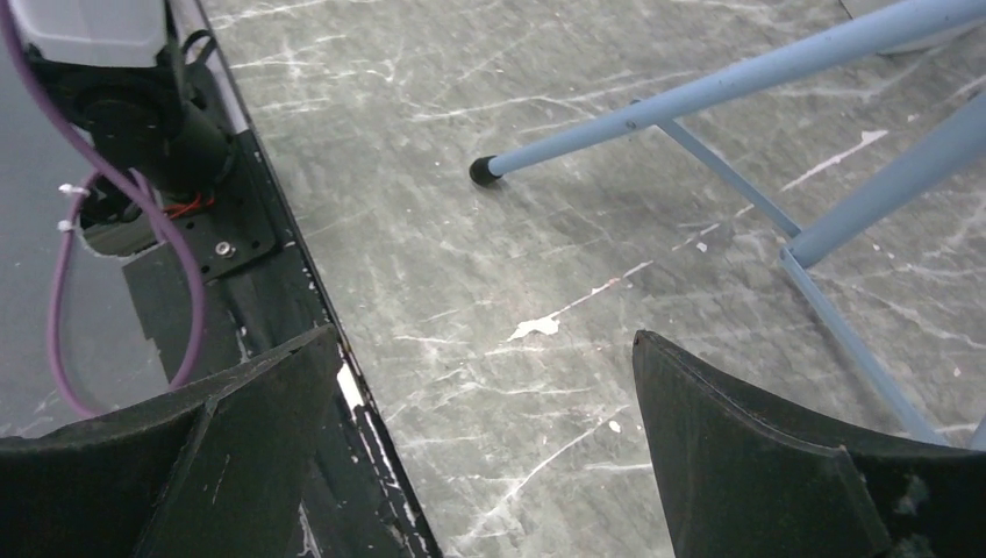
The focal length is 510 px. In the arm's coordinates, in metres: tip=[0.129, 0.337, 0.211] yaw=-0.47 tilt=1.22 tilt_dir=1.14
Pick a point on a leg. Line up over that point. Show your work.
Leg: pixel (950, 148)
Going straight down, the gripper lands at: (520, 406)
Gap right in the image ≈ 0.178 m
Gap up in the image ≈ 0.082 m
Image right, in the arm's axes = (cos(yaw), sin(yaw)) = (cos(-0.47), sin(-0.47)) = (0.892, -0.453)
Image up, in the arm's axes = (-sin(yaw), cos(yaw)) = (0.453, 0.892)
Move = gap right * image right + gap up * image up = 0.178 * (0.892, -0.453) + 0.082 * (0.453, 0.892) = (0.196, -0.007) m
New position = tip + move = (0.129, 0.337) + (0.196, -0.007) = (0.325, 0.330) m
Length of the move = sqrt(0.196^2 + (-0.007)^2) = 0.196 m
Lined up before moving (within 0.02 m)? 0.196 >= 0.02, so no
